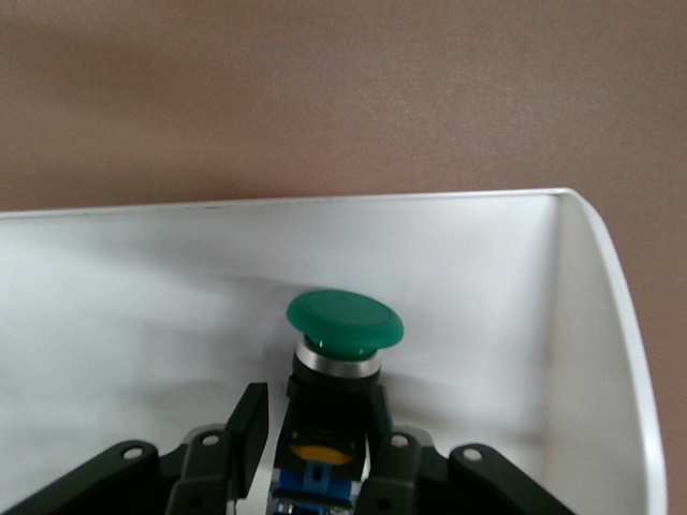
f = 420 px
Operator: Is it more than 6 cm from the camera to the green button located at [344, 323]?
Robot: yes
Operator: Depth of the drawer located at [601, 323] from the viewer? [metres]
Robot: 0.138 m
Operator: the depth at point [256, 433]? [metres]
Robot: 0.142 m
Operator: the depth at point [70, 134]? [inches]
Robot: 8.6 in
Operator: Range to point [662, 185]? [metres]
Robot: 0.219 m
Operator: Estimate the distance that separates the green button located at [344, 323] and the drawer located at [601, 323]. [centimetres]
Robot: 8.6 cm
